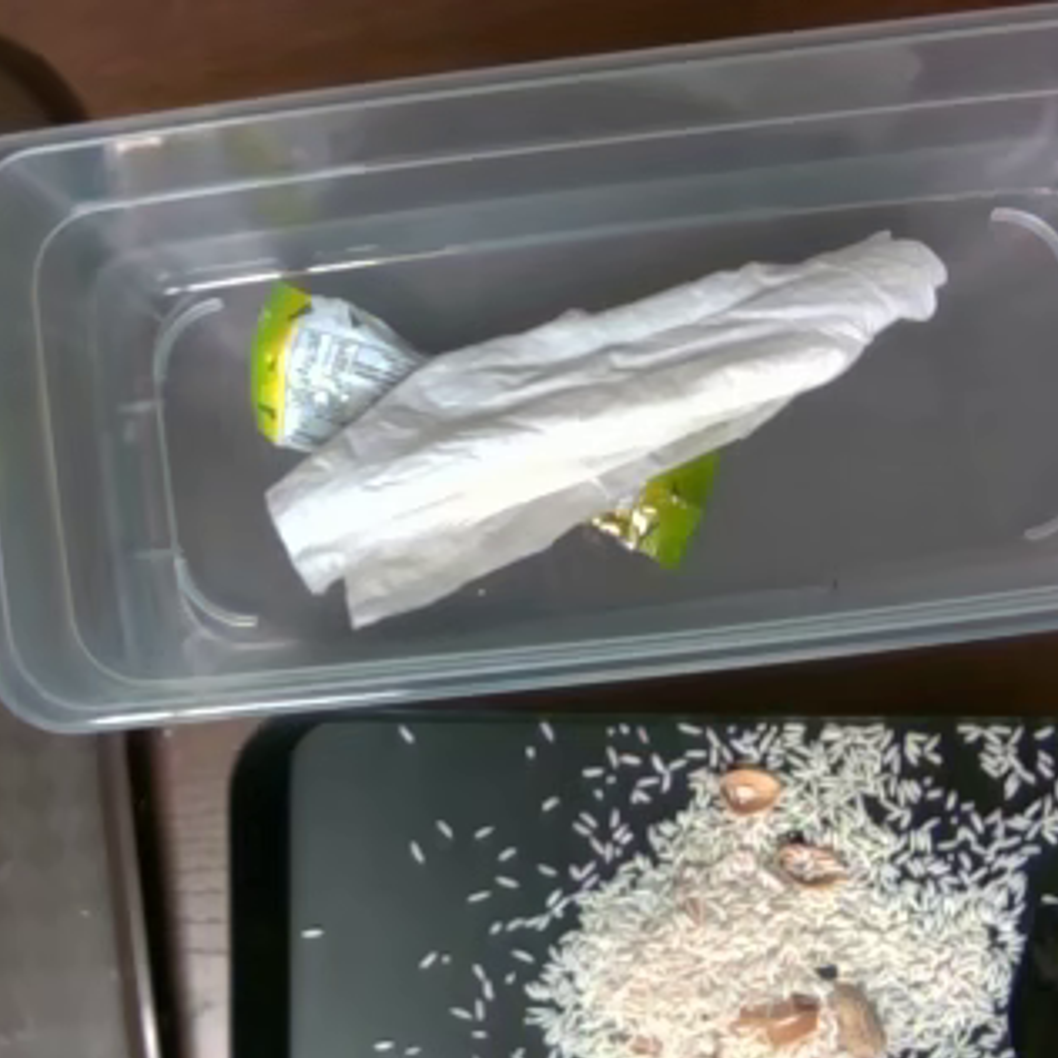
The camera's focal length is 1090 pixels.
Which way should the camera turn, right or left, for the green-and-orange wrapper to still be visible after whatever is at the centre of the current view has left the frame? Left.
If this photo were rotated 360 degrees, which side would the green-and-orange wrapper be on, left or right? Left.
